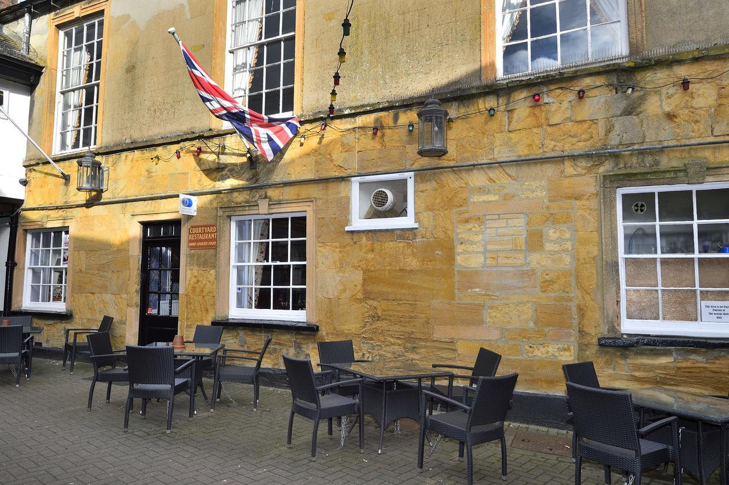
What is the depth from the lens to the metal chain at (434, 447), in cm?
488.7
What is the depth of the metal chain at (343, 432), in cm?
506.6
